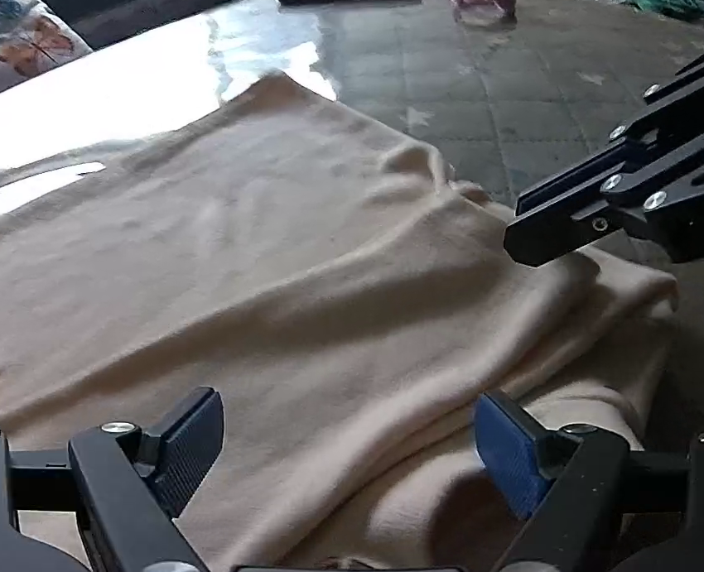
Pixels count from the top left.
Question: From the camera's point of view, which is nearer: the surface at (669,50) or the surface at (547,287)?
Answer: the surface at (547,287)

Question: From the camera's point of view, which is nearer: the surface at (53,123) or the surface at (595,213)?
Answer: the surface at (595,213)

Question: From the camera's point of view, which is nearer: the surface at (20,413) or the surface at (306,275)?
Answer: the surface at (20,413)

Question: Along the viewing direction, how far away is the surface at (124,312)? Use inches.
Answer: 10.2 inches

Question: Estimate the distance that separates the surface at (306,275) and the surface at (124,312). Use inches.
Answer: 3.4 inches

